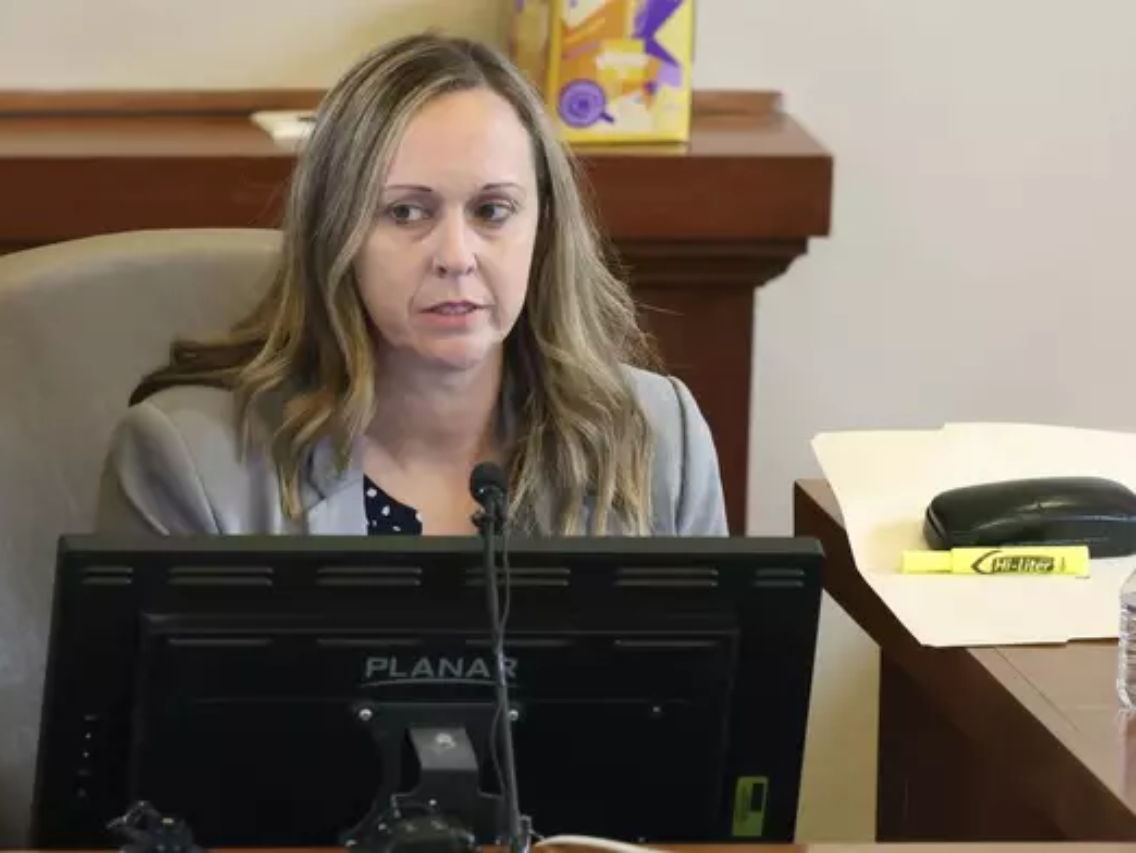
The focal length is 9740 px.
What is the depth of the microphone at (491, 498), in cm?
617.6
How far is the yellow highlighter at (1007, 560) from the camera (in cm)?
662.7
